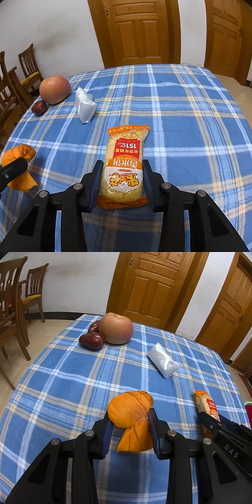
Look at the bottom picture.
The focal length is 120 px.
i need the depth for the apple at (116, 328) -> Estimated at 0.214 meters.
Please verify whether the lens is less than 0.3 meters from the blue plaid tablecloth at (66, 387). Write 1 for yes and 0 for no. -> 1
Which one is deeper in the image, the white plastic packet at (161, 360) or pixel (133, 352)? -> Pixel (133, 352) is further.
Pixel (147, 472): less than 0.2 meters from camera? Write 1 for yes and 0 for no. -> 1
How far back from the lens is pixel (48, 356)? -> It's 0.191 meters away.
